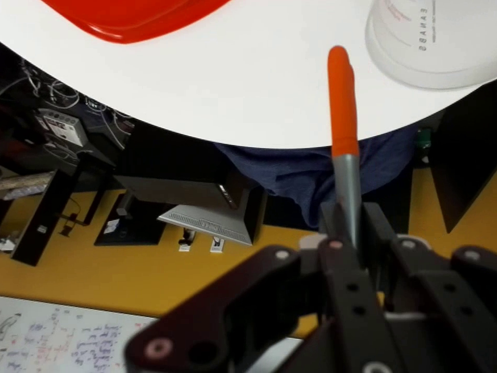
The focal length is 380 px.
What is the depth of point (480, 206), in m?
1.35
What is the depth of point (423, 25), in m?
0.24
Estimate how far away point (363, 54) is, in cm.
36.5
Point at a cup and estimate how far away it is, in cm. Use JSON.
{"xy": [464, 45], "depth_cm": 23.3}
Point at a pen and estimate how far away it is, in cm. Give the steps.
Position in the image: (343, 101)
Endpoints: (331, 149), (358, 147)
Size in the image = √((358 - 331)² + (149 - 147)²) = 27 px
True size ≈ 1.1 cm
Distance = focal length · true size / size in the image = 380 · 1.1 / 27 = 15.5 cm
